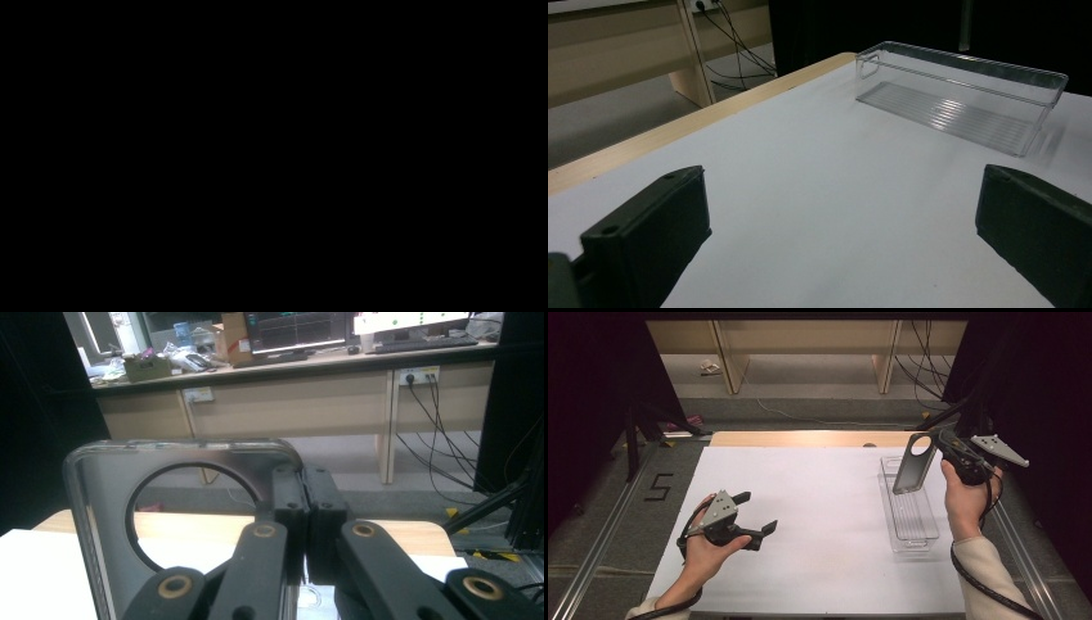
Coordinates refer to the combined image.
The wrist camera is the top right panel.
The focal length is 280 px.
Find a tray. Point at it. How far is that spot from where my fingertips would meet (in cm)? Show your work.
Where the fingertips would meet: pixel (843, 172), depth ≈ 11.4 cm
Tray: pixel (958, 96), depth ≈ 35.7 cm
Ahead = object depth - fingertip depth = 35.7 - 11.4 = 24.3 cm
Right of the fingertips ≈ 16.9 cm
Down from the fingertips ≈ -8.2 cm
Distance = √(ahead² + right² + down²) = √(24.3² + 16.9² + (-8.2)²) = 30.7 cm
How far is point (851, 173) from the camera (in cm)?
32.3
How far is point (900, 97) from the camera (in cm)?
42.9
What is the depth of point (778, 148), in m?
0.37
